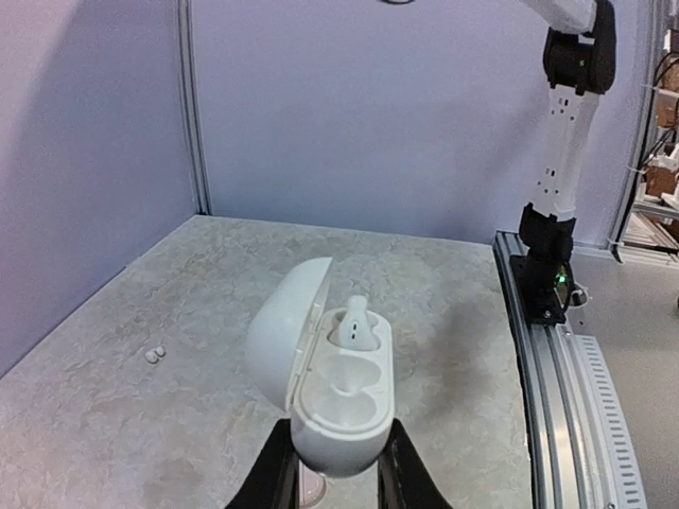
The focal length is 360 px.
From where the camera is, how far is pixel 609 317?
0.48m

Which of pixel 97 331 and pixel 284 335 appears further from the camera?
pixel 97 331

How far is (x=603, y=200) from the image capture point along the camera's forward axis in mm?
642

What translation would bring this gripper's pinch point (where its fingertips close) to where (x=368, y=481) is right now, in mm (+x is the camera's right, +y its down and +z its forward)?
(30, 171, 204)

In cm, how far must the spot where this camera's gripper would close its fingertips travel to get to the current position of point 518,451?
33.1

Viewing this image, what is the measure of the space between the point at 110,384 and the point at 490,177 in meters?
0.76

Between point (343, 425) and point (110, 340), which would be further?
point (110, 340)

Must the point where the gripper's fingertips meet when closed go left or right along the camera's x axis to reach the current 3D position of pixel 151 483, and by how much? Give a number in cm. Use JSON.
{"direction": "left", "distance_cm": 18.8}

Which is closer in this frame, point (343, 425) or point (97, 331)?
point (343, 425)

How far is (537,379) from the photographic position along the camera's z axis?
39.5 cm

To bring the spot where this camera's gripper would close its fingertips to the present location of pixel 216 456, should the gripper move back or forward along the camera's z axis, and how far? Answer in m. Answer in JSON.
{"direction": "forward", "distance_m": 0.224}

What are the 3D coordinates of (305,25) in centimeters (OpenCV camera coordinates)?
(-6.5, -46.3, 64.9)

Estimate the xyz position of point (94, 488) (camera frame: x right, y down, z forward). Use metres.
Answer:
(-0.250, 0.247, 0.258)

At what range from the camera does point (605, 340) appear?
436 mm

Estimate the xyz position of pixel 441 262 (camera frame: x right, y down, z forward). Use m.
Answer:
(0.195, 0.024, 0.651)

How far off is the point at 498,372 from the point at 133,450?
444 mm

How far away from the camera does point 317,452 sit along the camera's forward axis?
7.0cm

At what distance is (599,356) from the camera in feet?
1.35

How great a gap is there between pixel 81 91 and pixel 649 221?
4.860 ft

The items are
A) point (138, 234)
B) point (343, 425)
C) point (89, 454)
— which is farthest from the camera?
point (138, 234)

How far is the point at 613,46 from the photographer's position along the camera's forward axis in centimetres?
31.7

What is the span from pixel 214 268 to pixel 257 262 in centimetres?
8.0

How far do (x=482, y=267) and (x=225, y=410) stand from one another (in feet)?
1.63

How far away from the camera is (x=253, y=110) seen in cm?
77.1

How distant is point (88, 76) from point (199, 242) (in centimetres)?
40.8

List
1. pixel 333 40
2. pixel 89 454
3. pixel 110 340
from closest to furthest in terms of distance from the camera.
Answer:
pixel 89 454
pixel 110 340
pixel 333 40

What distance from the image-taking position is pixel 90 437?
312 millimetres
